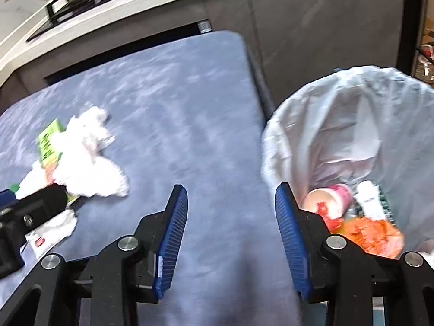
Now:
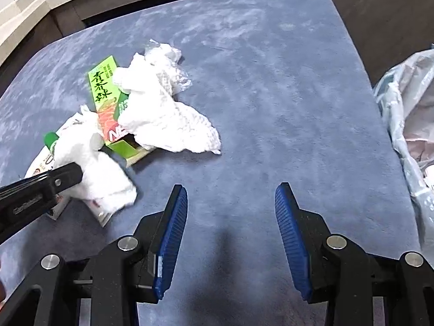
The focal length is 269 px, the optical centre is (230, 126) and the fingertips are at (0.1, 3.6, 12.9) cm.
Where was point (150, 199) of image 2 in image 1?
[80, 234]
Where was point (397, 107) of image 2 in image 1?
[273, 142]
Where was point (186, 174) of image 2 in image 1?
[104, 213]
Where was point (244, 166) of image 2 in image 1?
[142, 204]
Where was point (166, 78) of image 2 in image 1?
[91, 138]
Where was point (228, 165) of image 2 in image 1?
[132, 204]
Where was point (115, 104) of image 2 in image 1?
[55, 161]
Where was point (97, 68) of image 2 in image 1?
[46, 130]
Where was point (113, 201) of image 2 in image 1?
[57, 233]
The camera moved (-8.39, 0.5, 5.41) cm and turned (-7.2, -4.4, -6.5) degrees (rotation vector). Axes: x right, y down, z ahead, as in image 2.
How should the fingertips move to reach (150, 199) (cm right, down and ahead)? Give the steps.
In image 1: (80, 234)
Lens distortion: too large to triangulate
Depth ≈ 20.2 cm
Right of the camera ≈ -6.5 cm
Down from the camera ≈ 5.8 cm
From the fingertips = (right, down, depth) − fingertips = (-6.5, 5.8, 20.2) − (0.1, 3.6, 12.9) = (-6.6, 2.2, 7.3) cm
Would closing now pinch that exact spot? no
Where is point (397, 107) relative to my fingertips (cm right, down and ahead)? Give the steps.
In image 1: (273, 142)
Lens distortion: too large to triangulate
Depth ≈ 19.6 cm
Right of the camera ≈ 14.2 cm
Down from the camera ≈ -1.6 cm
From the fingertips = (right, down, depth) − fingertips = (14.2, -1.6, 19.6) − (0.1, 3.6, 12.9) = (14.1, -5.2, 6.7) cm
Would closing now pinch that exact spot? no
